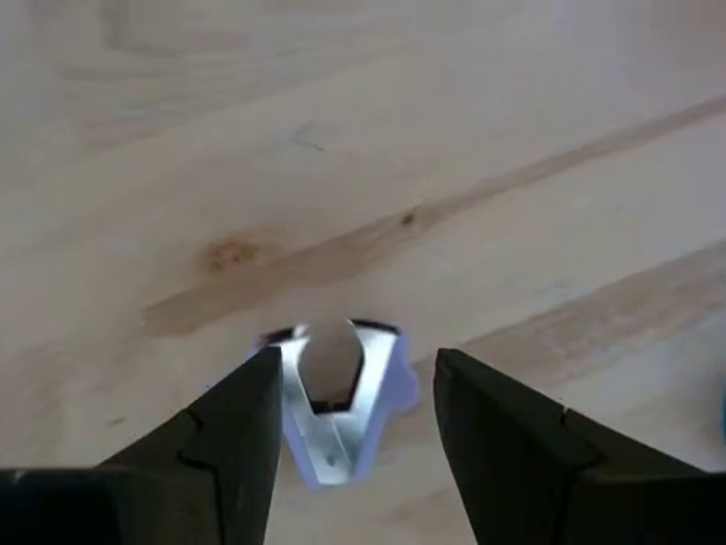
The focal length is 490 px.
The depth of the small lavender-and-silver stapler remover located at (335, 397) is 6 inches.
